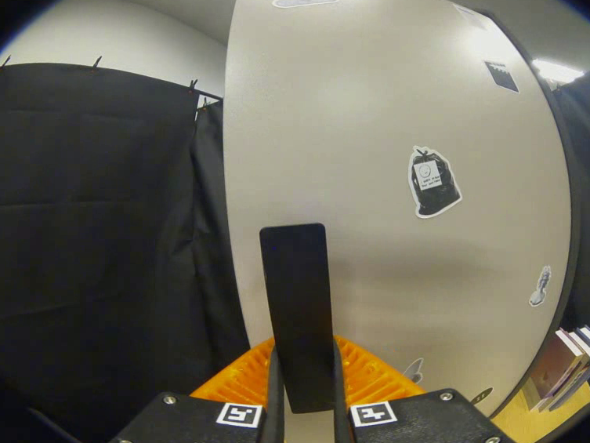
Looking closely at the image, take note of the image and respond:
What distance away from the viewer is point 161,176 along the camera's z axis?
442 millimetres

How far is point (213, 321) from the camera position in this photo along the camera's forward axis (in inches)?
16.66

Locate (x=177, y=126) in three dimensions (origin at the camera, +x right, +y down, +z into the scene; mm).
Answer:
(-264, -243, 495)

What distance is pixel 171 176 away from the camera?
18.26 inches

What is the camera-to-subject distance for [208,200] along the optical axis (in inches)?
18.40

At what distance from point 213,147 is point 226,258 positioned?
26.8cm

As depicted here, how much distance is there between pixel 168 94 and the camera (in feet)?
1.567

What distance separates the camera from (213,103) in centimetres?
55.4

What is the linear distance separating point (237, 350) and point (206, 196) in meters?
0.338

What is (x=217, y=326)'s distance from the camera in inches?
16.58

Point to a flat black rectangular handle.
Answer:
[296, 307]

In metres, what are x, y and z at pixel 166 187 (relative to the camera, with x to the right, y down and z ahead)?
(-0.248, -0.076, 0.448)

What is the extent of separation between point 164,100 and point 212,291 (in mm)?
479

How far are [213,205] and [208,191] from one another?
0.120 ft

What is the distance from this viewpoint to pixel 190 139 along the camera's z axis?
52.2cm
